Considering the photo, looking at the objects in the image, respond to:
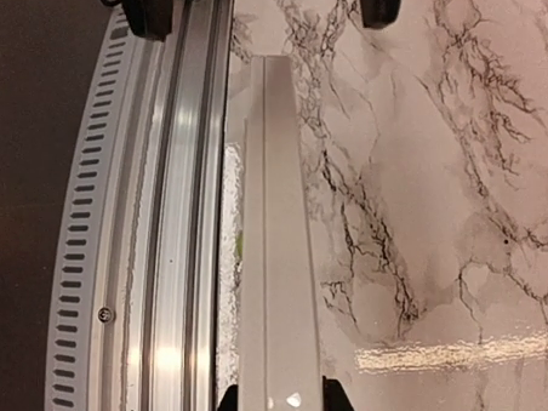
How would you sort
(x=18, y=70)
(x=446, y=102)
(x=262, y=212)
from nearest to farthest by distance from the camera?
(x=262, y=212) < (x=446, y=102) < (x=18, y=70)

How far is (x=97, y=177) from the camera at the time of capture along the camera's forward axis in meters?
0.304

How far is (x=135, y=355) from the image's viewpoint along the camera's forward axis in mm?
252

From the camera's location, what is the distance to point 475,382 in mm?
215

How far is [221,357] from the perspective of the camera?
0.245 metres

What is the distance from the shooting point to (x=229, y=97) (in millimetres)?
309

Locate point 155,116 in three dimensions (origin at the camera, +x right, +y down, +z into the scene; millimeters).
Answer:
(-93, -69, 314)

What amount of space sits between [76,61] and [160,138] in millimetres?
144

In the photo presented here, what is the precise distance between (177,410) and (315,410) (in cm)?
20.4

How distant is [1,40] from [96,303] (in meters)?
0.353

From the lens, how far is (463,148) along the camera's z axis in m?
0.266

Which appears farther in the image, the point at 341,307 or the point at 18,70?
the point at 18,70

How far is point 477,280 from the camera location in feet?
0.774

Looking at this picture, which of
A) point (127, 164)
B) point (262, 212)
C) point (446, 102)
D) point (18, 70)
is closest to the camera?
point (262, 212)

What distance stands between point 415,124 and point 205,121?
0.152 meters

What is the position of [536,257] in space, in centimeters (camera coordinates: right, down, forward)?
(17.0, 3.5, 23.3)

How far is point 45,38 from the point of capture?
379 mm

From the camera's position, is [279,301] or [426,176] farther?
[426,176]

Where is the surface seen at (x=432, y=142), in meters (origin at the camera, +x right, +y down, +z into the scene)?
(0.109, -0.043, 0.271)

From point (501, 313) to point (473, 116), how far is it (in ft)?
0.453

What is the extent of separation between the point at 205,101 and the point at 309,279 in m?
0.253

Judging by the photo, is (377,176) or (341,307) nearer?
(341,307)

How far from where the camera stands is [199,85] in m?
0.318
